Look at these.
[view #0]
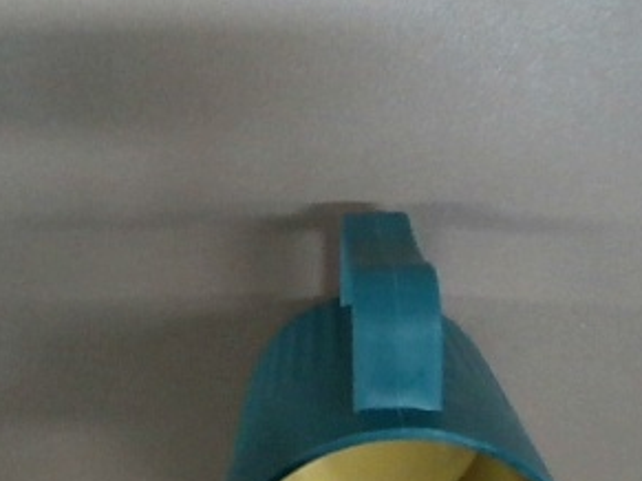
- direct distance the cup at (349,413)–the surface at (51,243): 11.8 cm
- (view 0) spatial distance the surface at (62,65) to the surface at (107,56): 1.3 cm
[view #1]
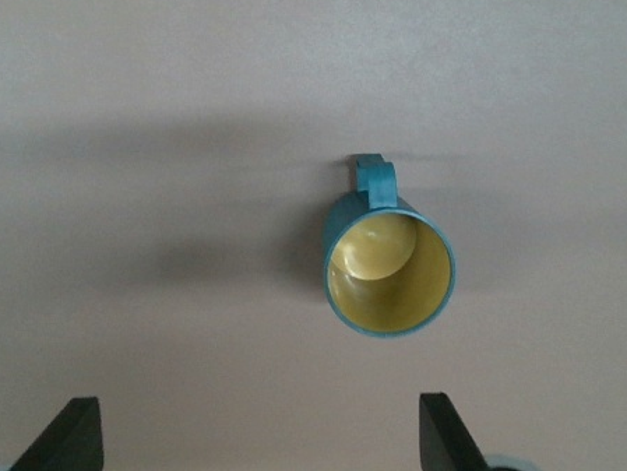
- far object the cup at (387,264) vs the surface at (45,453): the cup at (387,264)
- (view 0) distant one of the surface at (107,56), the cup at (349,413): the surface at (107,56)
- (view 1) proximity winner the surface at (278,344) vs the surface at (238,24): the surface at (238,24)
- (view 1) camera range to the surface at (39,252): 42.8 cm
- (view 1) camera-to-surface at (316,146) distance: 40.7 cm
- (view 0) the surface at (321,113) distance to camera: 23.8 cm
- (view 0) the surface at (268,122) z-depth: 23.9 cm
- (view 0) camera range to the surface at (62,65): 23.5 cm
